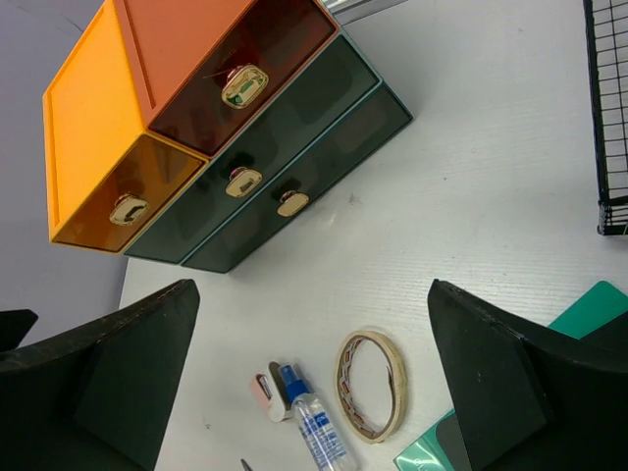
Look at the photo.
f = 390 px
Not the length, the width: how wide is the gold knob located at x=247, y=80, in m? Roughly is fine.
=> I'd say 0.04 metres.
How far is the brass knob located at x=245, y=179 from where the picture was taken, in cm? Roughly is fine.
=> Looks like 40 centimetres.
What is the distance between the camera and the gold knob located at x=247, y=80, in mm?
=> I'd estimate 312 millimetres.
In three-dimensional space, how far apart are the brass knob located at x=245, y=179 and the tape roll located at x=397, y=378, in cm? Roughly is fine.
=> Close to 25 centimetres.
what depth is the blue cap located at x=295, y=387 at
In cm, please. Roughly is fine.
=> Close to 42 centimetres.
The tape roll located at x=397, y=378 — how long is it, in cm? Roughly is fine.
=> around 11 centimetres
